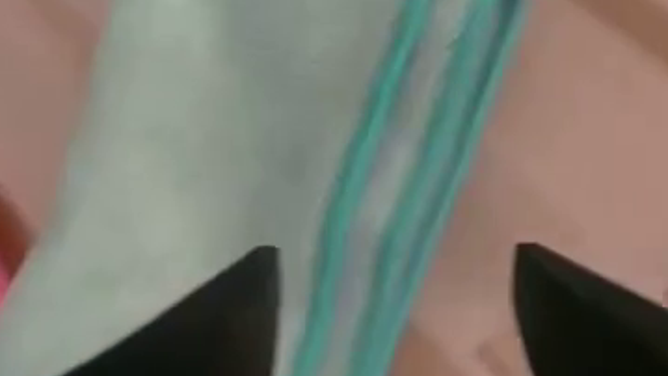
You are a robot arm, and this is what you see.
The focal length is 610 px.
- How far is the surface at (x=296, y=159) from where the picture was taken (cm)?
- About 18.3 centimeters.
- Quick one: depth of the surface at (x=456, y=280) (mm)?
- About 170 millimeters.
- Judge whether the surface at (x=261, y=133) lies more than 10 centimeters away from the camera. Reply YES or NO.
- YES.
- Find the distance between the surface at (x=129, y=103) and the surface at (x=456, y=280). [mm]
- About 119 millimeters.
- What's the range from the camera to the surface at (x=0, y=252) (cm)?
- About 22.7 centimeters.
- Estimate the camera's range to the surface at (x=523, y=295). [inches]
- About 3.9 inches.
